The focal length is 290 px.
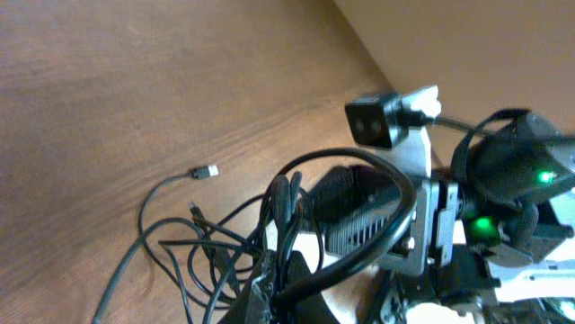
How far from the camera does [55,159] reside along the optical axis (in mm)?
281

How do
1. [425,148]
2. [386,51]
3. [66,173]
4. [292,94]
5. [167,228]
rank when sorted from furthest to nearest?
[386,51] > [292,94] > [167,228] > [66,173] > [425,148]

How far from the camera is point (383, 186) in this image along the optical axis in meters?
0.235

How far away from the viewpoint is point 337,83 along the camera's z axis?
704 mm

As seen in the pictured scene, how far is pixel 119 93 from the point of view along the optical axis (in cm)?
34.9

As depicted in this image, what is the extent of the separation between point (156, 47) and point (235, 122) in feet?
0.497

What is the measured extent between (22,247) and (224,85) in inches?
12.49

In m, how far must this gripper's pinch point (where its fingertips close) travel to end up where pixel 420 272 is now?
0.143

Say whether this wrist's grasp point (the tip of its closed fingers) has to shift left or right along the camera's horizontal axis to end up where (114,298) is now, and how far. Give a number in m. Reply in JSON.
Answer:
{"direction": "left", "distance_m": 0.160}

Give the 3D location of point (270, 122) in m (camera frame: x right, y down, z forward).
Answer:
(-0.030, -0.068, 0.498)

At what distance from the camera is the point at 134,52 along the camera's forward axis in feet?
1.260

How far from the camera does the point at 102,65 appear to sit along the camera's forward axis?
350 mm

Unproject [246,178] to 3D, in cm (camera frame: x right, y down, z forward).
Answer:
(-6.0, 2.3, 41.9)

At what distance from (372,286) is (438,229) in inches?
13.22

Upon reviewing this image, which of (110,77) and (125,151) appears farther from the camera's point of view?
(110,77)

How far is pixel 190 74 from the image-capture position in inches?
16.94

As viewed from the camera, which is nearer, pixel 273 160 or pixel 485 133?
pixel 485 133

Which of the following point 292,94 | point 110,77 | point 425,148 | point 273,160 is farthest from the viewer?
point 292,94

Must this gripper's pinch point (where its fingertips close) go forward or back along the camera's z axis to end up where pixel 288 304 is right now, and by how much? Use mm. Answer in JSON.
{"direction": "back", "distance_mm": 31}

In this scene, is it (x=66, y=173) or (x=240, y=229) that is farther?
(x=240, y=229)

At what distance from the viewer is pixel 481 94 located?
2.578 feet

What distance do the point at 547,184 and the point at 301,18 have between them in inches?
25.51

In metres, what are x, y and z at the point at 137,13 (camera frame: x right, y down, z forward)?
(-0.215, -0.212, 0.413)

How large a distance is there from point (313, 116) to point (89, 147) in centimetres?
38.7

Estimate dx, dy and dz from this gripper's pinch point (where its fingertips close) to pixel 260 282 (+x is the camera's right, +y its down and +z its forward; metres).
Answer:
(-0.006, -0.005, -0.024)

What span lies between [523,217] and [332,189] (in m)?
0.171

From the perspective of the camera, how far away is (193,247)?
0.331 metres
